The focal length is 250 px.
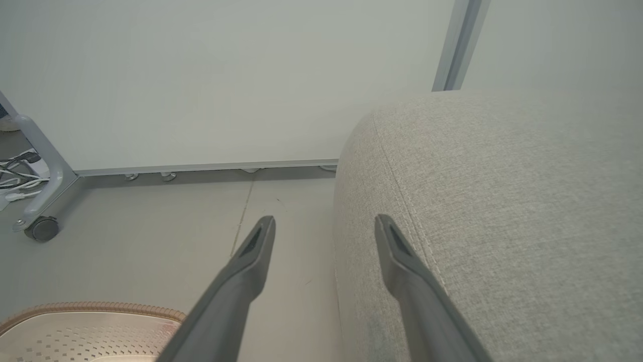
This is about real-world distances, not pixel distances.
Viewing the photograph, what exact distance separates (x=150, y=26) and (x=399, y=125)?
20.28 inches

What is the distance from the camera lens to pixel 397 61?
20.67 inches

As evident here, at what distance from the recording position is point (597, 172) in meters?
0.155

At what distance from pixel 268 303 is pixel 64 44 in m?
0.649

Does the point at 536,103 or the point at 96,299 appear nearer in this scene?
the point at 536,103

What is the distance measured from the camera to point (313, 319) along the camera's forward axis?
45.3cm

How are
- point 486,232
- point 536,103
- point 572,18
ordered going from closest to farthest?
point 486,232 < point 536,103 < point 572,18

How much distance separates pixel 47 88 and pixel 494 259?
2.746ft

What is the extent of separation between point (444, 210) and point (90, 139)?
80.8 centimetres

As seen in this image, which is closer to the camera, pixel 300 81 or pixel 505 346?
pixel 505 346

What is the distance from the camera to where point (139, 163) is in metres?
0.657

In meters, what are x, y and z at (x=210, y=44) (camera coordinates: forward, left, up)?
(0.479, 0.221, 0.311)

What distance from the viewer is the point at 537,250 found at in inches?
4.93

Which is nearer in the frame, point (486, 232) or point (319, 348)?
point (486, 232)

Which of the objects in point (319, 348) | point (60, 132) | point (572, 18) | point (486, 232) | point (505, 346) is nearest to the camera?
point (505, 346)

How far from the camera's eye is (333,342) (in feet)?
1.388

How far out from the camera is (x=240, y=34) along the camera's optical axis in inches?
18.59

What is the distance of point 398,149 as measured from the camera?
9.08 inches

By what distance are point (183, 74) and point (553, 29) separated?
792 millimetres

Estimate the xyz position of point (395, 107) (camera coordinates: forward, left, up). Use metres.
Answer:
(0.295, -0.089, 0.113)

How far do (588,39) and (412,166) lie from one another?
677mm

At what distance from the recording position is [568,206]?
139 millimetres

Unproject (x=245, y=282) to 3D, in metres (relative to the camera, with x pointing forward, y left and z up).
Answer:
(0.078, 0.024, -0.026)
